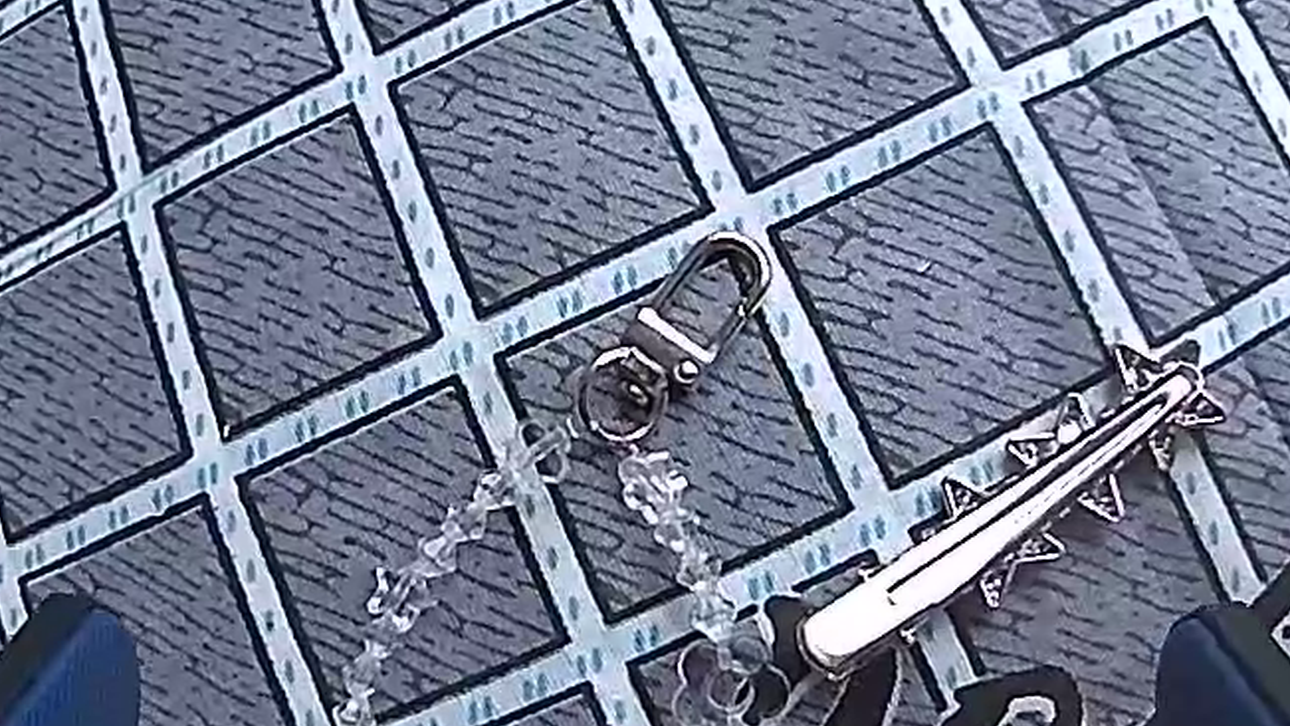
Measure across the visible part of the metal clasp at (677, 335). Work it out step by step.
Actual size ≈ 3.3 cm
Edges: (590, 431), (763, 244)
Size in pixels = sqrt((763 - 590)^2 + (431 - 244)^2) = 255 px
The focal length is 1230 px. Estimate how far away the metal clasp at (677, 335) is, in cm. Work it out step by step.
Depth = focal length * actual size / size in pixels = 1230 * 3.3 / 255 = 15.9 cm
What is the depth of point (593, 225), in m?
0.16
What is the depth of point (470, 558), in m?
0.16
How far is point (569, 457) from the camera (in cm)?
15.7
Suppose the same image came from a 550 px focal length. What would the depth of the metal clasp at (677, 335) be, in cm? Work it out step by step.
Depth = focal length * actual size / size in pixels = 550 * 3.3 / 255 = 7.1 cm
